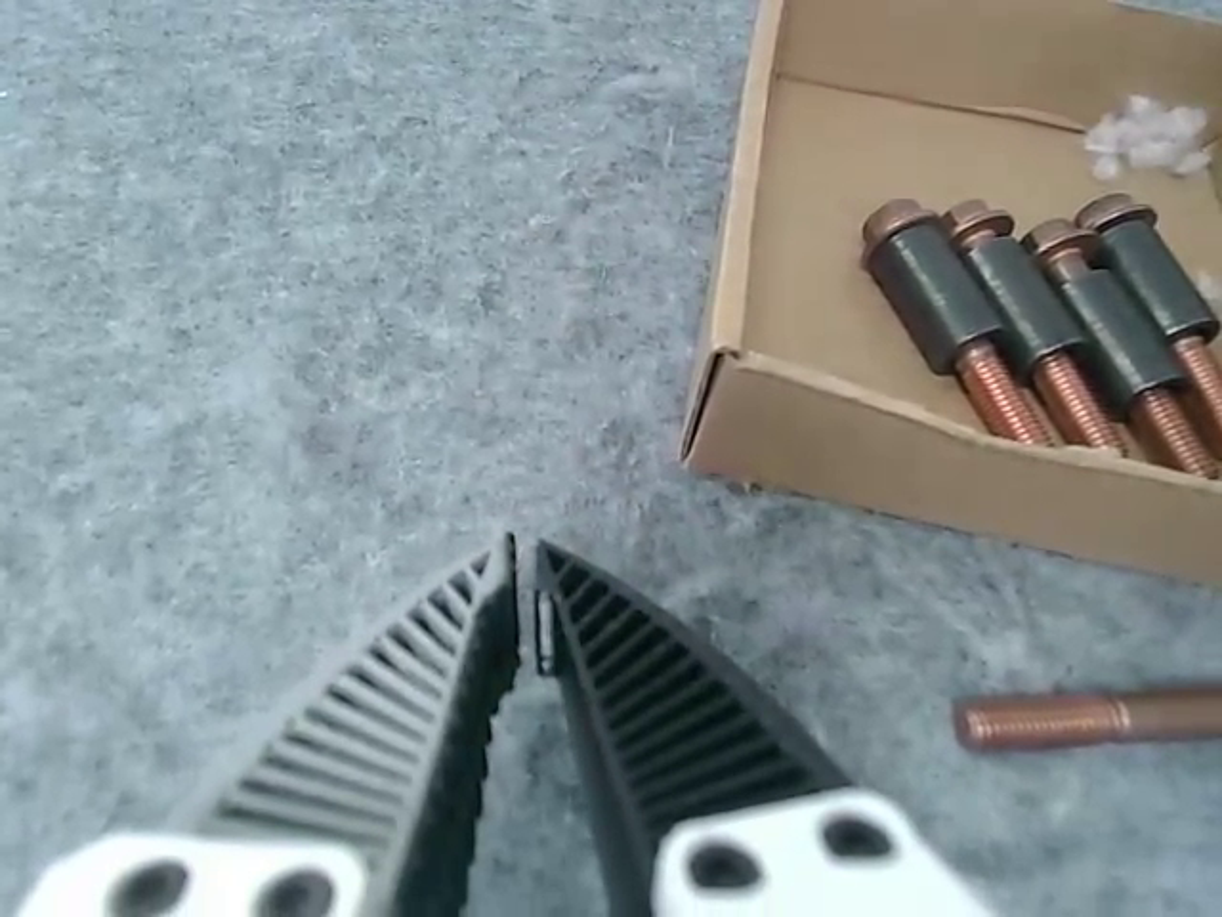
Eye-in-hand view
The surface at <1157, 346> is 1.7 cm above the table.
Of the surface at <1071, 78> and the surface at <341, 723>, the surface at <1071, 78> is lower.
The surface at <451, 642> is 6.1 cm above the table.
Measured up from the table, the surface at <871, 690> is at 0.0 cm.
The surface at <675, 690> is 6.7 cm above the table.
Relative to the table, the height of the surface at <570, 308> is 0.0 cm.
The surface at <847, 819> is 8.5 cm above the table.
